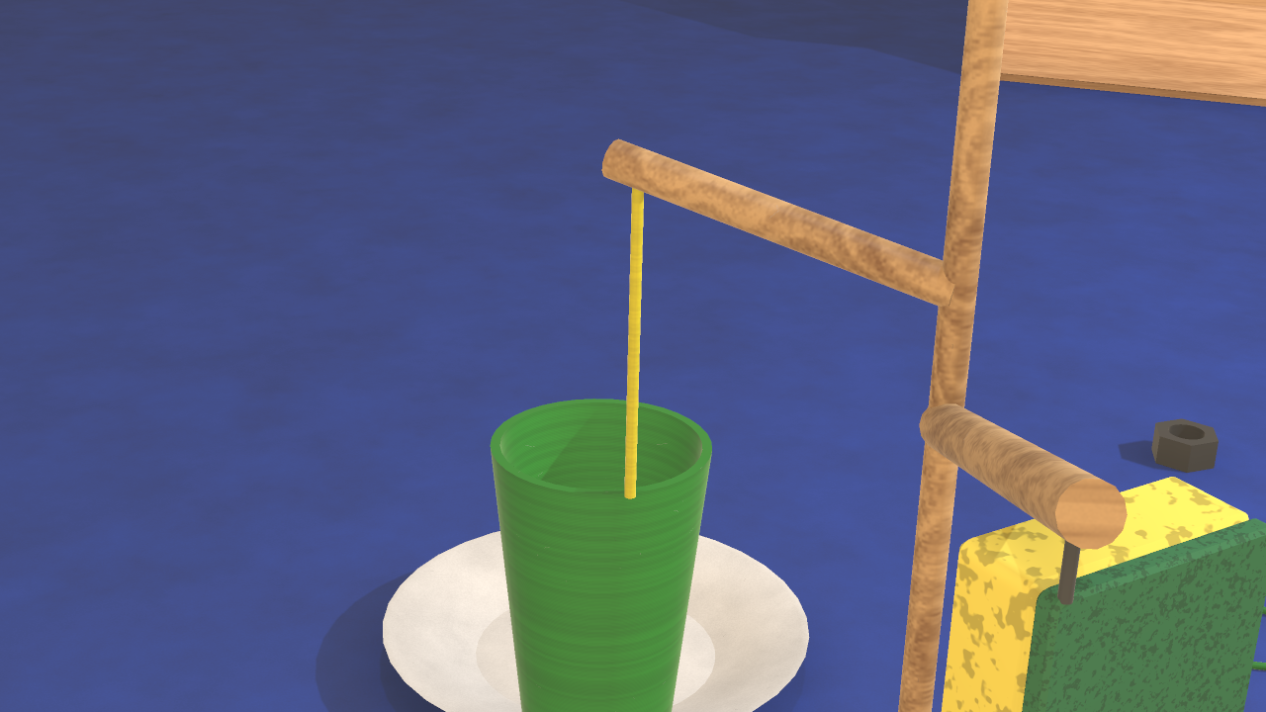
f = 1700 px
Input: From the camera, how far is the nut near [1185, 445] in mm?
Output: 947
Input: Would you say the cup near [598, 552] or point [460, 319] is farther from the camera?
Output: point [460, 319]
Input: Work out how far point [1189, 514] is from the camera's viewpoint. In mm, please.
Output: 351
